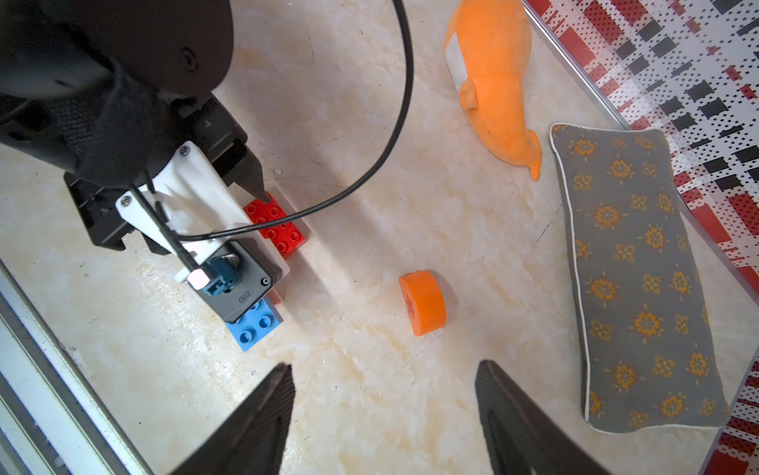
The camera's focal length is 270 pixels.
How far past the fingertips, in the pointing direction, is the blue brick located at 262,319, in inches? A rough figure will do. 4 in ahead.
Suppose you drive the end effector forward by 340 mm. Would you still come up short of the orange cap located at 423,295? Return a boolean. false
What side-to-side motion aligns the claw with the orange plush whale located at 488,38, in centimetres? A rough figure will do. 12 cm to the right, roughly.
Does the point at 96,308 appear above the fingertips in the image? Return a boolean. True.
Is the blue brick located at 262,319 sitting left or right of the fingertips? I'd say left.
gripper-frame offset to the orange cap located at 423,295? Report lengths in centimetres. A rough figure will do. It's 4 cm to the right, 9 cm down and 16 cm forward in the gripper's frame.
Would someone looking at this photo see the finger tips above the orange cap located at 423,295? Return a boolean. False.
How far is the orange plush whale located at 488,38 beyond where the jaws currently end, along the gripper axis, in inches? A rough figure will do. Approximately 12 in.
